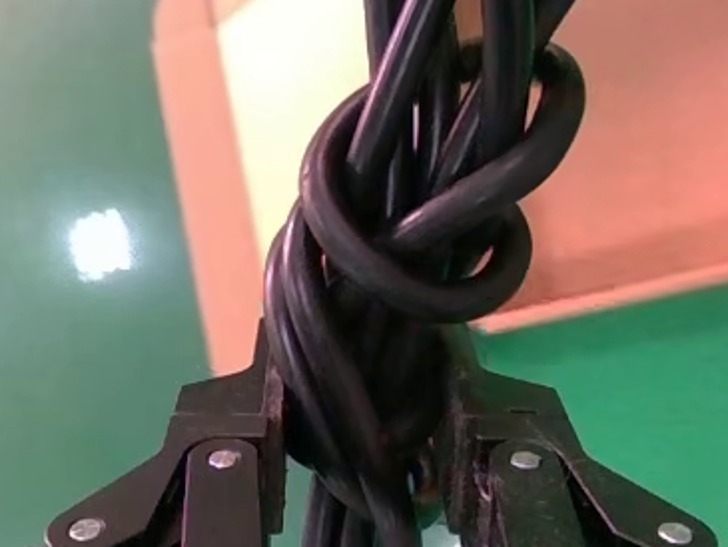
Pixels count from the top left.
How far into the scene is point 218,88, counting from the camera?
Point 218,88 is at a depth of 60.8 cm.
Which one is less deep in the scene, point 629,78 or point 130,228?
Weighing point 629,78 against point 130,228 for camera distance, the nearer is point 629,78.
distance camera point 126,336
Point 126,336 appears at a camera distance of 67.3 cm.
